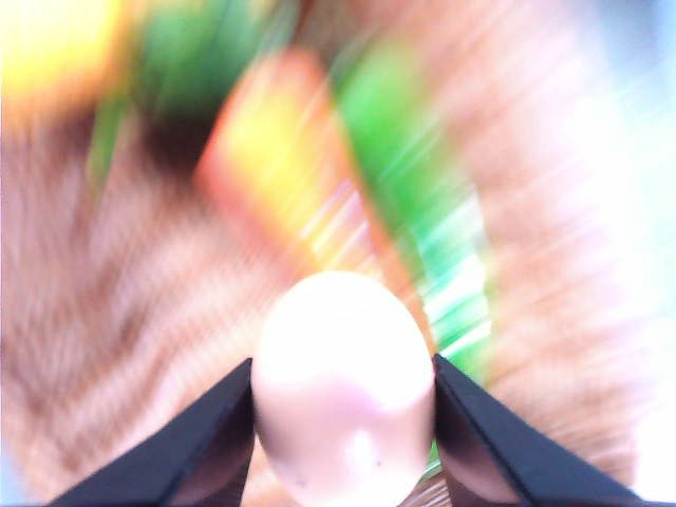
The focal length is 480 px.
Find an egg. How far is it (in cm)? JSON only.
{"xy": [343, 374], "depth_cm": 8.6}
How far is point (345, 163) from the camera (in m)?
0.18
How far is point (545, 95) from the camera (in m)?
0.21
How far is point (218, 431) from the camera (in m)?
0.08
